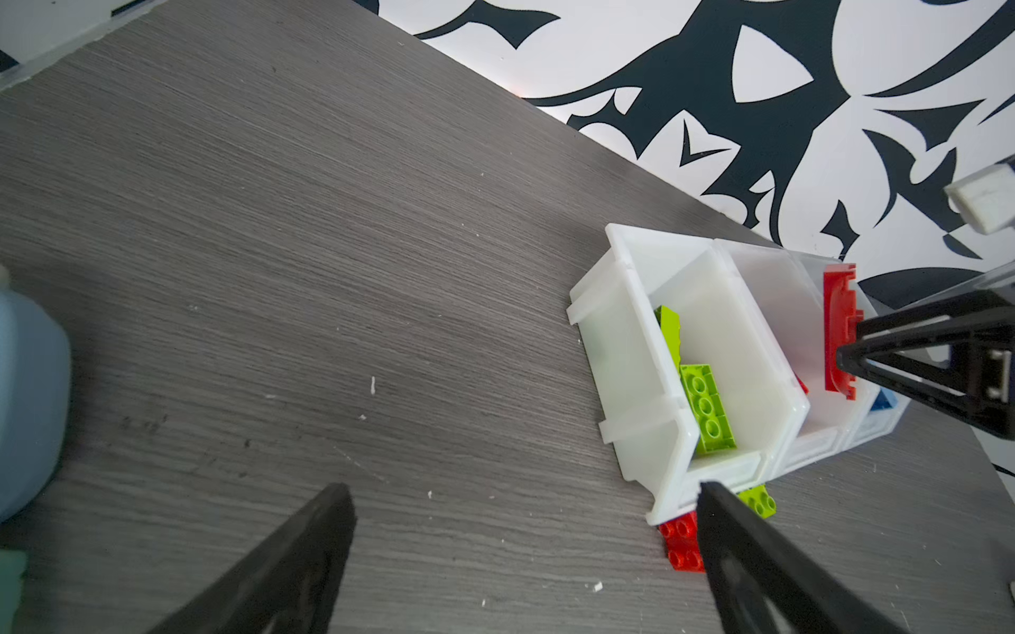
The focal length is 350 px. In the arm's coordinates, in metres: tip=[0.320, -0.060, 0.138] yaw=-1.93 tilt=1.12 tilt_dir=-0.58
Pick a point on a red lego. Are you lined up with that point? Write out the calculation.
Red lego: at (843, 315)
Spot straight below the gripper: (417, 539)
Error right in the image ≈ 0.272 m
Error up in the image ≈ 0.131 m
Image right, in the arm's axes = (cos(yaw), sin(yaw)) = (cos(-1.93), sin(-1.93)) = (-0.352, -0.936)
Image up, in the arm's axes = (-sin(yaw), cos(yaw)) = (0.936, -0.352)
Move = error right · image right + error up · image up = 0.272 · (-0.352, -0.936) + 0.131 · (0.936, -0.352) = (0.027, -0.301) m
New position = tip + move = (0.320, -0.060) + (0.027, -0.301) = (0.347, -0.361) m
Distance to move = √(0.027² + (-0.301)²) = 0.302 m
Lined up (within 0.02 m)? 0.302 ≥ 0.02, so no
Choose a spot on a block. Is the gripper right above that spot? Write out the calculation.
Block: at (695, 375)
Spot straight below the gripper: (417, 539)
Error right in the image ≈ 0.204 m
Error up in the image ≈ 0.110 m
Image right, in the arm's axes = (cos(yaw), sin(yaw)) = (cos(-1.93), sin(-1.93)) = (-0.352, -0.936)
Image up, in the arm's axes = (-sin(yaw), cos(yaw)) = (0.936, -0.352)
Move = error right · image right + error up · image up = 0.204 · (-0.352, -0.936) + 0.110 · (0.936, -0.352) = (0.031, -0.230) m
New position = tip + move = (0.320, -0.060) + (0.031, -0.230) = (0.351, -0.290) m
Distance to move = √(0.031² + (-0.230)²) = 0.232 m
Lined up (within 0.02 m)? 0.232 ≥ 0.02, so no
